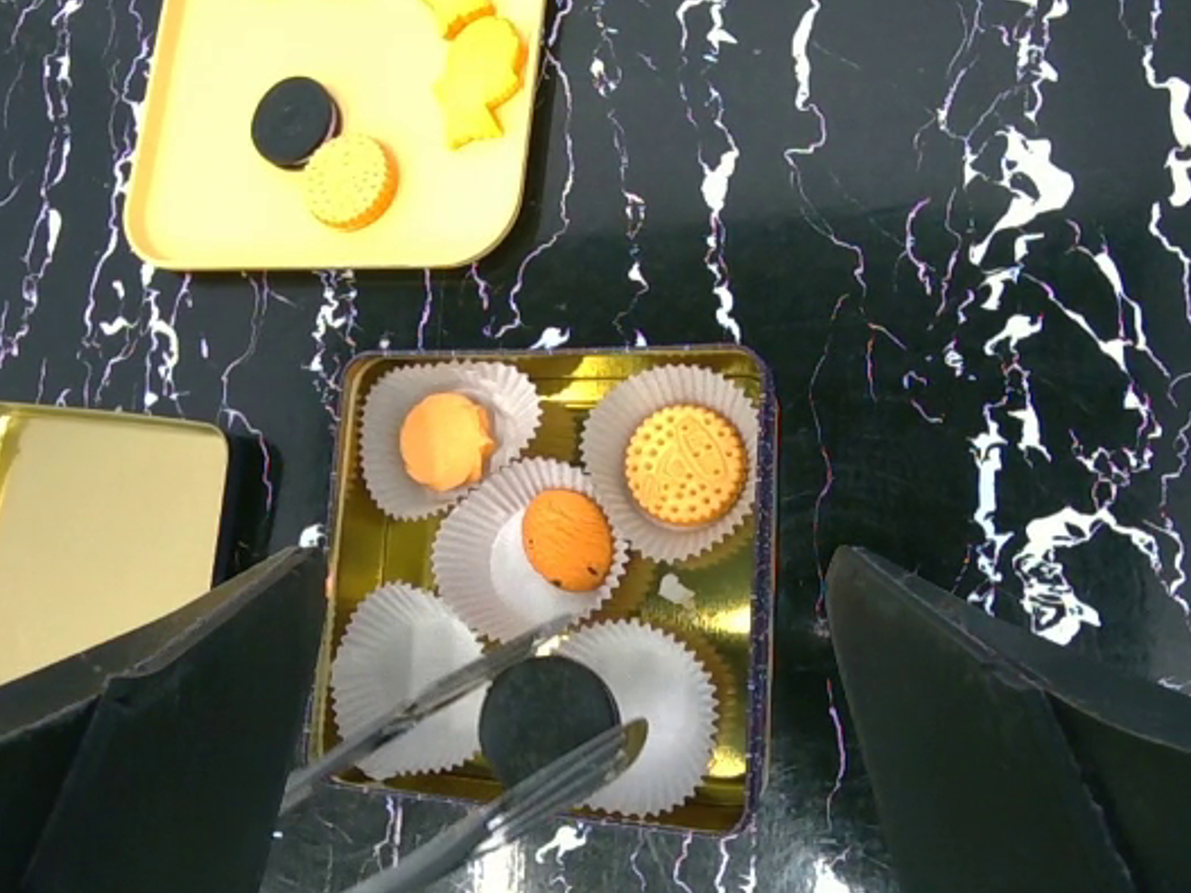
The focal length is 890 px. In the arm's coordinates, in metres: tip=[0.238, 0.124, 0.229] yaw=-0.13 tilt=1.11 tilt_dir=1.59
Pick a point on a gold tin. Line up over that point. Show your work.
Gold tin: pixel (84, 514)
Where the gripper would land: (740, 613)
Offset right in the image ≈ -0.329 m
Offset up in the image ≈ 0.057 m
Image right, in the arm's axes = (cos(yaw), sin(yaw)) = (cos(-0.13), sin(-0.13)) = (0.992, -0.130)
Image up, in the arm's axes = (-sin(yaw), cos(yaw)) = (0.130, 0.992)
Move = offset right × image right + offset up × image up = -0.329 × (0.992, -0.130) + 0.057 × (0.130, 0.992) = (-0.319, 0.099) m
Goal = tip + move = (0.238, 0.124) + (-0.319, 0.099) = (-0.081, 0.223) m
Distance to move = √((-0.319)² + 0.099²) = 0.334 m
Lined up before the move (within 0.02 m)? 0.334 ≥ 0.02, so no
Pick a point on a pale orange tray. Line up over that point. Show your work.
Pale orange tray: pixel (215, 209)
Where the gripper would land: (740, 613)
Offset right in the image ≈ -0.257 m
Offset up in the image ≈ 0.210 m
Image right, in the arm's axes = (cos(yaw), sin(yaw)) = (cos(-0.13), sin(-0.13)) = (0.992, -0.130)
Image up, in the arm's axes = (-sin(yaw), cos(yaw)) = (0.130, 0.992)
Move = offset right × image right + offset up × image up = -0.257 × (0.992, -0.130) + 0.210 × (0.130, 0.992) = (-0.228, 0.242) m
Goal = tip + move = (0.238, 0.124) + (-0.228, 0.242) = (0.010, 0.366) m
Distance to move = √((-0.228)² + 0.242²) = 0.332 m
Lined up before the move (within 0.02 m)? 0.332 ≥ 0.02, so no
